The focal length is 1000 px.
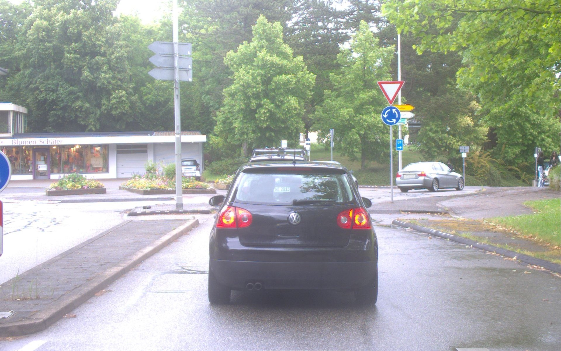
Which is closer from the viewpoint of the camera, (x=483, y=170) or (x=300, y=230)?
(x=300, y=230)

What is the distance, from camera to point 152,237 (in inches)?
717

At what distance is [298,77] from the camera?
64.2 metres

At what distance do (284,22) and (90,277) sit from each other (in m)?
56.0

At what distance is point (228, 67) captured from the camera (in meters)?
78.0

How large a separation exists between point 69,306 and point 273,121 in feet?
180

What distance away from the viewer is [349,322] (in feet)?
31.1

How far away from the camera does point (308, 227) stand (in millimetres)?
9525

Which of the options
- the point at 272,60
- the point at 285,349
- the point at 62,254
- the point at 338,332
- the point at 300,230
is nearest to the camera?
the point at 285,349

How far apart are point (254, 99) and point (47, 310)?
55.5 metres

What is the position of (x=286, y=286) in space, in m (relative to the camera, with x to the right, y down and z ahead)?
(0.07, 1.07, 9.48)

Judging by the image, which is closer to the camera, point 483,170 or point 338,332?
point 338,332

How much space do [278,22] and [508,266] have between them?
53.3m

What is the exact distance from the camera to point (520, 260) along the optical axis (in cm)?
1532

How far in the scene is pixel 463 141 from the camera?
236ft

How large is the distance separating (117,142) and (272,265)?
210 ft

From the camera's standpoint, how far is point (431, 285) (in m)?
12.1

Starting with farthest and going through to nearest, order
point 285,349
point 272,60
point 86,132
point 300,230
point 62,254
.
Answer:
point 86,132, point 272,60, point 62,254, point 300,230, point 285,349

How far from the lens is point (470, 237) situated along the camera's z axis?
18528mm

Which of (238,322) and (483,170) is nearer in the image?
(238,322)

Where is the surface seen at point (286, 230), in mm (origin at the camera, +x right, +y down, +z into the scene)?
(74, 554, 9536)

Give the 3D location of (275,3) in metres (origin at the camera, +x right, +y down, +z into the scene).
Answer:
(-0.26, -12.28, 73.42)

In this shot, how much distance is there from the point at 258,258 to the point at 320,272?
0.61 m
